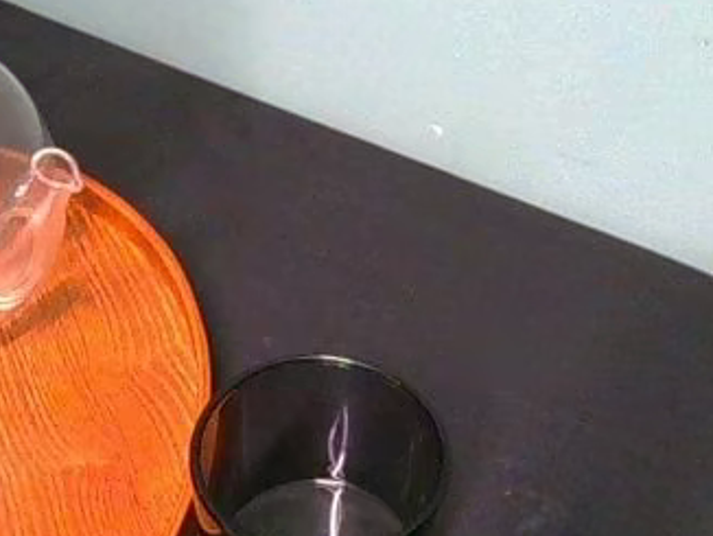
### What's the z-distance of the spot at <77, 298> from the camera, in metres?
0.334 m

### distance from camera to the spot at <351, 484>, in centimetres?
26.9 cm

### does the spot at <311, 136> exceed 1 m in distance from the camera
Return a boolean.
false

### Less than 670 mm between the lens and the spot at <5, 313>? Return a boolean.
true

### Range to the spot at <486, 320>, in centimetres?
33.7 cm

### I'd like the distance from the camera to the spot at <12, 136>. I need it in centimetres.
29.4 cm

